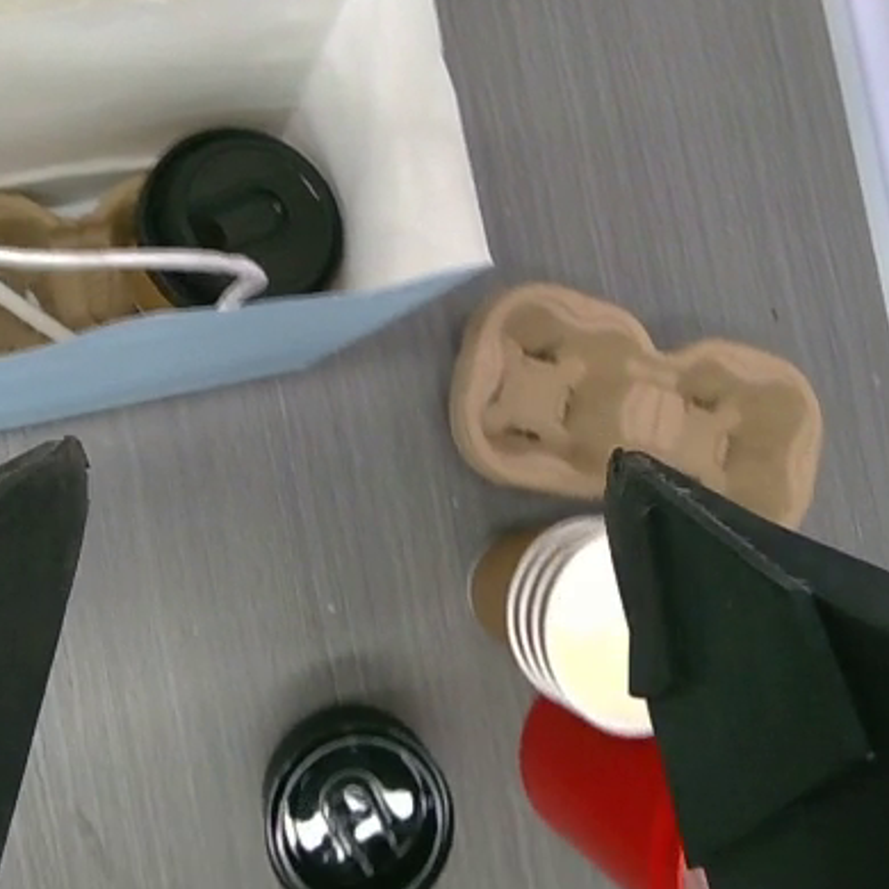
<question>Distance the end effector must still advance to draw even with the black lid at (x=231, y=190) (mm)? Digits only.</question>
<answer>205</answer>
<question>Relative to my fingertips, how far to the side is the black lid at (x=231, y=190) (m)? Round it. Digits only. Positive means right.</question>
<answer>-0.05</answer>
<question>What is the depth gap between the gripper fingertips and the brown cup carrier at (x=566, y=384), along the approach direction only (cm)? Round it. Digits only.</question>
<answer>23</answer>
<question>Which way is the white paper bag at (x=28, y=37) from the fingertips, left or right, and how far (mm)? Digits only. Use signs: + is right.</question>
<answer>-103</answer>
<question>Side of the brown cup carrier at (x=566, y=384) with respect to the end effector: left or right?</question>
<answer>right</answer>
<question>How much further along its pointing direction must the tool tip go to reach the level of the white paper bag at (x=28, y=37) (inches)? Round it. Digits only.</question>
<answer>7</answer>
